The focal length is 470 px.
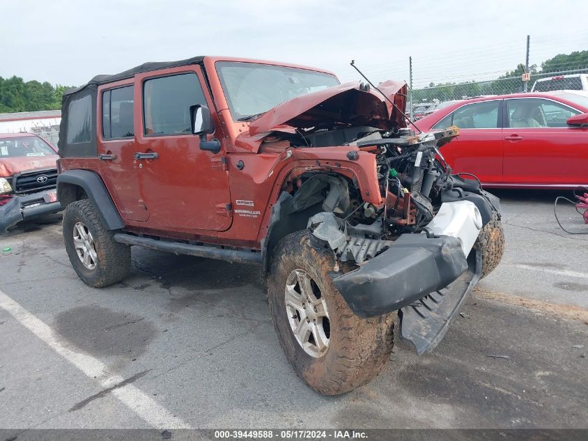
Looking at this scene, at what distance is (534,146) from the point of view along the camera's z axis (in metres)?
6.42

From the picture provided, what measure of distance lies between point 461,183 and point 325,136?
1105 millimetres

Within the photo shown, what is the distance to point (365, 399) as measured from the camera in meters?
2.75

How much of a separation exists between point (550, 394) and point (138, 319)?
3.24m

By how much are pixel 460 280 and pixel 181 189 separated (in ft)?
7.56

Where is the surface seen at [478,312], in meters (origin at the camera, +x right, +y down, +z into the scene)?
(1.45, 0.72, 3.66)

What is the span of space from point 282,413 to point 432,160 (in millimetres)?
1948

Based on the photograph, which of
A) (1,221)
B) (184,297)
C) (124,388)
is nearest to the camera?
(124,388)

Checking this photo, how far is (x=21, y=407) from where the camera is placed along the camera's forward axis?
297 cm

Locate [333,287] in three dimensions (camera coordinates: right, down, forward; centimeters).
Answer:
(22, 37, 257)

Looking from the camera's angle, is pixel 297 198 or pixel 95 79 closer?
pixel 297 198

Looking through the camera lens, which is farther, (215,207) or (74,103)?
(74,103)

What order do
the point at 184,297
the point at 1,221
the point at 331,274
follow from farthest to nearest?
the point at 1,221 > the point at 184,297 > the point at 331,274

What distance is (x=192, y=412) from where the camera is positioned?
109 inches

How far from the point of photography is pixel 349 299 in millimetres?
2273

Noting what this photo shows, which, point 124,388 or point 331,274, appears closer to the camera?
point 331,274

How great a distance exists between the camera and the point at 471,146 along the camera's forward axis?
22.8 feet

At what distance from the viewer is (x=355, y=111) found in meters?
3.48

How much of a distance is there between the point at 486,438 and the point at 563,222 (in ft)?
14.2

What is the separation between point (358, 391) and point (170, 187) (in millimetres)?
2290

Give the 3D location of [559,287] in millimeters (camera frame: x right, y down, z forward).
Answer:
(2259, 570, 3989)

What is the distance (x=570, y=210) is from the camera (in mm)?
6325

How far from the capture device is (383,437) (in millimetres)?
2414
